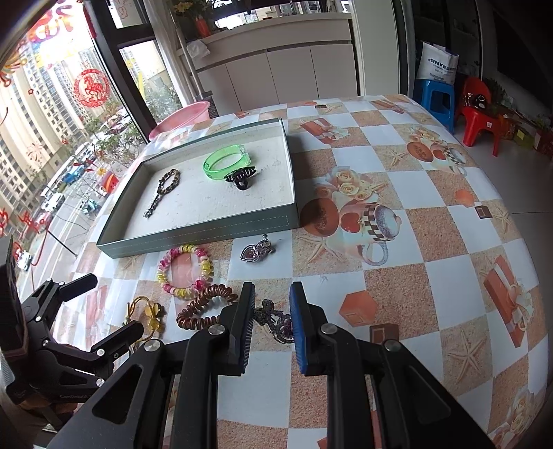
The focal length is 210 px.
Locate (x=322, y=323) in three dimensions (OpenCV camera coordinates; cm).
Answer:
(2.3, 3.8, 8.6)

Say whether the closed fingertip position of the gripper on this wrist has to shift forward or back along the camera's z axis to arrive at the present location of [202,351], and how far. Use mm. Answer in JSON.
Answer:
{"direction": "back", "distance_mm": 63}

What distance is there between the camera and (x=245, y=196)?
26.0 centimetres

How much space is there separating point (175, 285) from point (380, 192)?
0.835ft

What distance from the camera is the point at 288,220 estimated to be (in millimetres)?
207

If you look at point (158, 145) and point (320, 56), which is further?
point (320, 56)

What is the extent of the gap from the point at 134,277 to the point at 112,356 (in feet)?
0.460

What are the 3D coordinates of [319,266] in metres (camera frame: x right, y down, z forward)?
(0.044, 0.027, 0.188)

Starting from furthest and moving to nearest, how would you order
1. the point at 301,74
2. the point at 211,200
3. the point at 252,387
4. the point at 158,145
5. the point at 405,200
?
the point at 301,74
the point at 158,145
the point at 211,200
the point at 405,200
the point at 252,387

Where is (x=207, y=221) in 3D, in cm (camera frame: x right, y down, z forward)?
(-6.2, -1.4, 20.4)

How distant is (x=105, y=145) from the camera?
77.0 centimetres

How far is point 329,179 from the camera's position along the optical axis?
0.250 m

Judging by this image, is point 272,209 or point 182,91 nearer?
point 272,209

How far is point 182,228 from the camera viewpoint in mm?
209

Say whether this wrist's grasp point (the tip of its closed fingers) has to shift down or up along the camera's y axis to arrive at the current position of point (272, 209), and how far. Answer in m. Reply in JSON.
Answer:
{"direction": "up", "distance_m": 0.061}

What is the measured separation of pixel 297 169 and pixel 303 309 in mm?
220

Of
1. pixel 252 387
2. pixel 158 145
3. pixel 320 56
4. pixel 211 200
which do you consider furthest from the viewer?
pixel 320 56

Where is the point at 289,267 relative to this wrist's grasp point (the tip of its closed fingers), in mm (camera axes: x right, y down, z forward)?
(16, -7, 65)

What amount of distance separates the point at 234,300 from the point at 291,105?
0.440 m

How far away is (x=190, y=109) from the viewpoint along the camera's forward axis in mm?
1072

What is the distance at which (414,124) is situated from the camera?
0.934 ft

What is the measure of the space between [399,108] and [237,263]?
44.6 centimetres

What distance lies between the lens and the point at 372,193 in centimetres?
22.2

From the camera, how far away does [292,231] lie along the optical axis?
8.57 inches

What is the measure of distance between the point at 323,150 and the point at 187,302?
10.53 inches

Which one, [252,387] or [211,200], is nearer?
[252,387]

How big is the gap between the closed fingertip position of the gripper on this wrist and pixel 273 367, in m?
0.069
